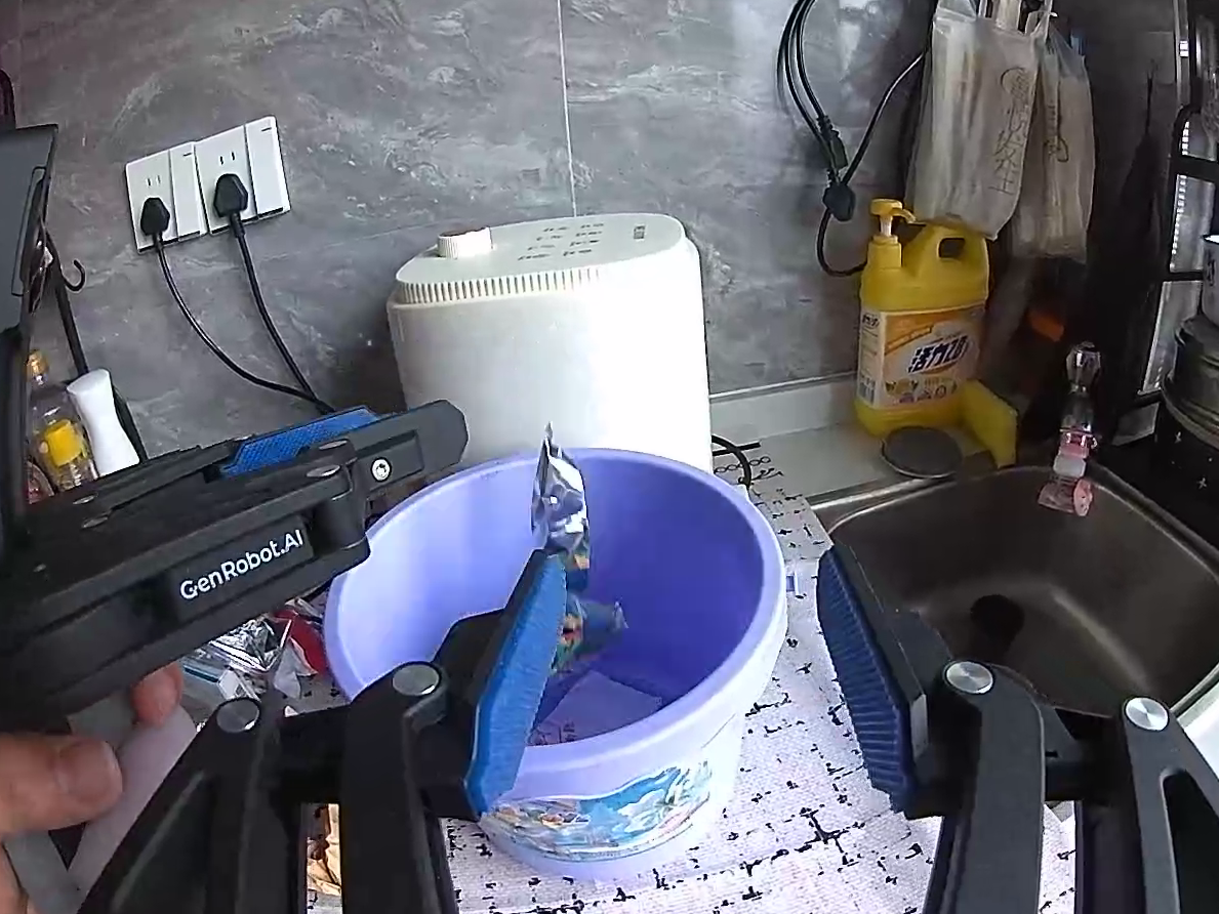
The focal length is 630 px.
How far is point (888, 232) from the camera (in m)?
0.564
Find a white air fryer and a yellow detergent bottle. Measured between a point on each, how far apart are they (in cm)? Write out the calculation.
White air fryer: pixel (571, 325), depth ≈ 33.6 cm
Yellow detergent bottle: pixel (924, 292), depth ≈ 57.5 cm
Gap in the image plane ≈ 29.8 cm
Depth gap = 57.5 - 33.6 = 23.9 cm
Distance = √(gap in the image plane² + depth gap²) = √(29.8² + 23.9²) = 38.2 cm
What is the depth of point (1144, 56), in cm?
47.2
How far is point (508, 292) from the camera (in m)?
0.325
